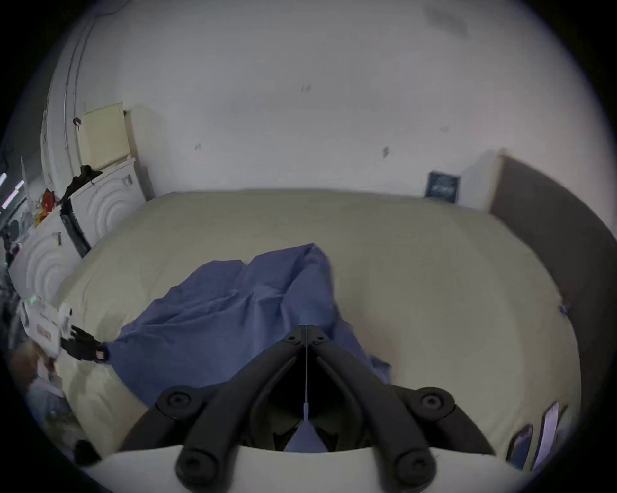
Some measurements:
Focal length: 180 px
Estimate the camera's range to the surface at [452, 211].
A. 11 cm B. 51 cm C. 5 cm D. 24 cm
Answer: B
Give me the range from the camera to the surface at [415, 265].
A. 24 cm B. 16 cm C. 34 cm D. 49 cm
Answer: C
How far is the surface at [256, 93] from me, looking through this camera?
A. 19 cm B. 58 cm C. 33 cm D. 11 cm
Answer: B
Give the depth of the surface at [260, 107] relative to the camera.
A. 42 cm B. 63 cm C. 94 cm D. 28 cm
Answer: B
Of the surface at [318, 102] and the surface at [180, 144], which lies nearer to the camera?
A. the surface at [318, 102] B. the surface at [180, 144]
Answer: A
The surface at [440, 293] — depth?
A. 41 cm B. 90 cm C. 28 cm D. 61 cm
Answer: C
